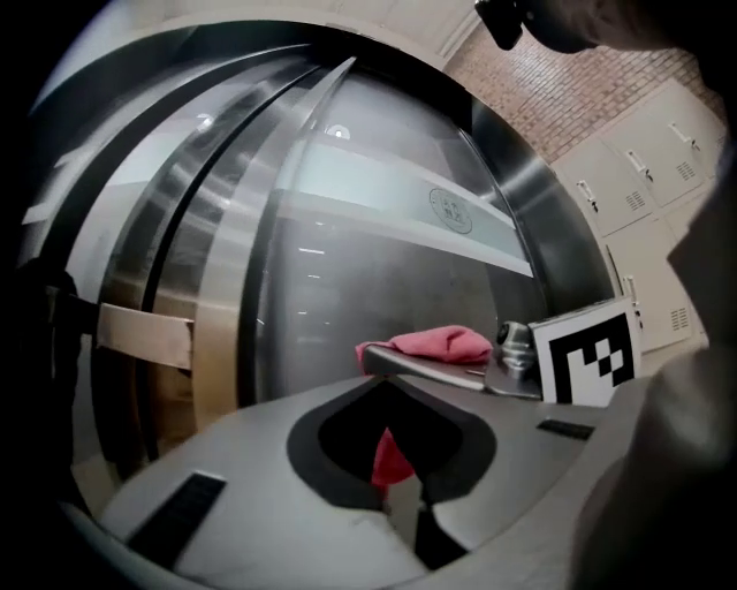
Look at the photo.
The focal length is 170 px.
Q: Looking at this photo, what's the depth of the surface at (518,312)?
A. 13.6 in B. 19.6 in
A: A
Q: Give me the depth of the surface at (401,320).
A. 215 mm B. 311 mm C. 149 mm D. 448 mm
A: A
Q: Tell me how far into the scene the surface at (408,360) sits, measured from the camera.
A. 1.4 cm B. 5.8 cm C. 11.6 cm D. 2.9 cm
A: C
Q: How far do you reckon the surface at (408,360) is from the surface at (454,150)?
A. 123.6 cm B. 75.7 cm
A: B
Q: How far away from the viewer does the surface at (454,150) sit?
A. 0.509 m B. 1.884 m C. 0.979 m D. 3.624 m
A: A
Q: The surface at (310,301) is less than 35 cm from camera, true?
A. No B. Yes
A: B
